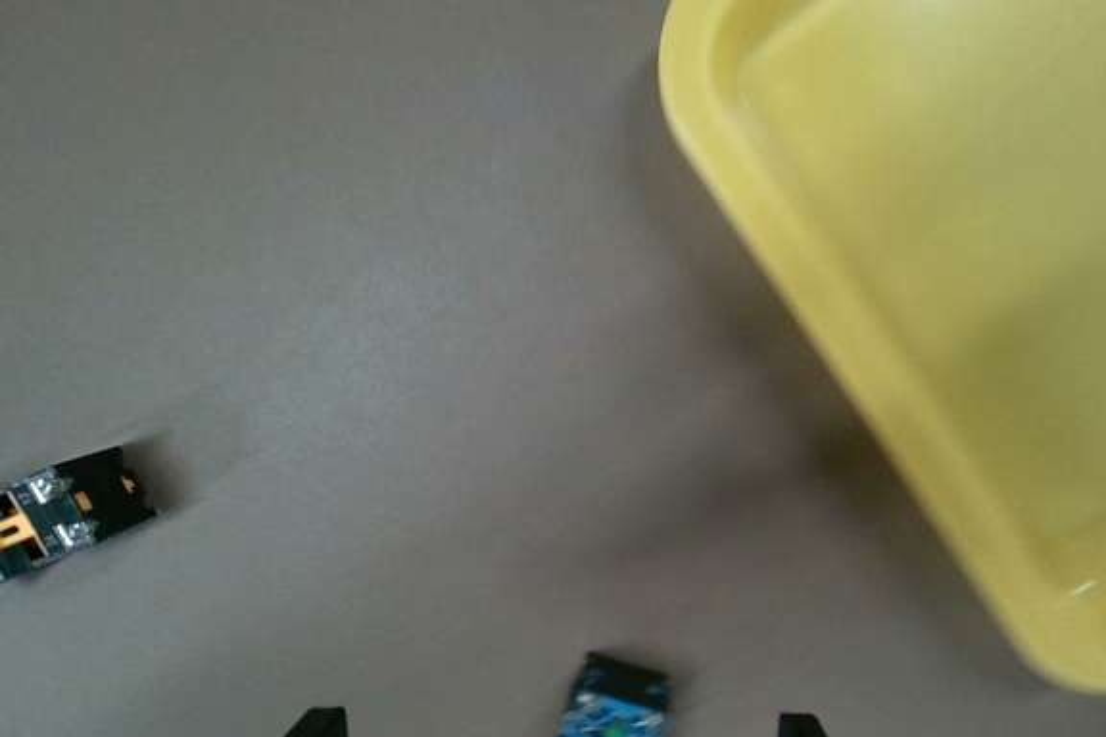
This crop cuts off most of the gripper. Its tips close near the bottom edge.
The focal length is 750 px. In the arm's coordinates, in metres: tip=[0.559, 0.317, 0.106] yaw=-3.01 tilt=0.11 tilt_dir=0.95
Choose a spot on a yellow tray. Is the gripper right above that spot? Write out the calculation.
Yellow tray: at (974, 187)
Where the gripper would land: (610, 566)
Error right in the picture ≈ 0.119 m
Error up in the picture ≈ 0.129 m
Picture right, in the arm's axes = (cos(yaw), sin(yaw)) = (cos(-3.01), sin(-3.01)) = (-0.991, -0.131)
Picture up, in the arm's axes = (-sin(yaw), cos(yaw)) = (0.131, -0.991)
Move = error right × picture right + error up × picture up = 0.119 × (-0.991, -0.131) + 0.129 × (0.131, -0.991) = (-0.101, -0.143) m
New position = tip + move = (0.559, 0.317) + (-0.101, -0.143) = (0.458, 0.174) m
Distance to move = √((-0.101)² + (-0.143)²) = 0.175 m
Lined up (within 0.02 m)? 0.175 ≥ 0.02, so no
